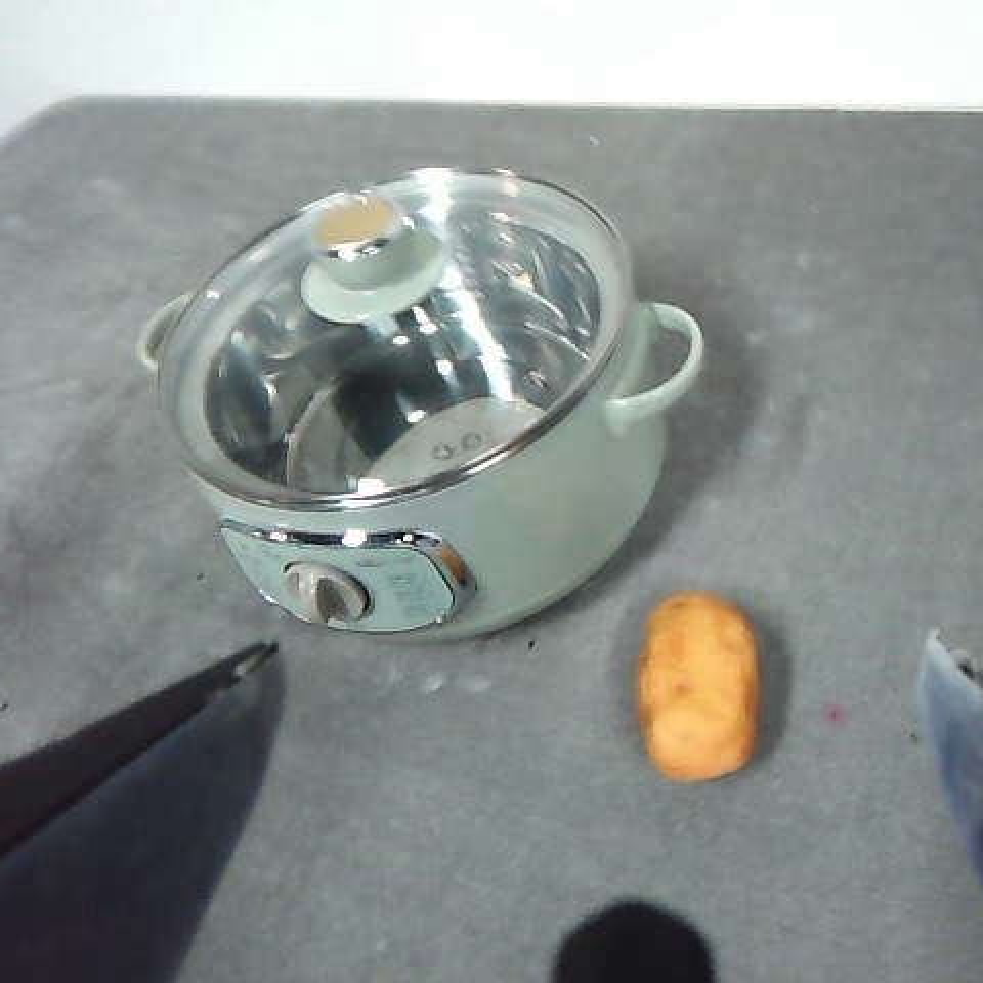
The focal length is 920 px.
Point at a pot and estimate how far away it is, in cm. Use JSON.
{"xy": [482, 523], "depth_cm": 40.5}
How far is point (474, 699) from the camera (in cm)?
47.1
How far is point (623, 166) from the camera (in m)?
0.74
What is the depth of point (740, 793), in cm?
42.1
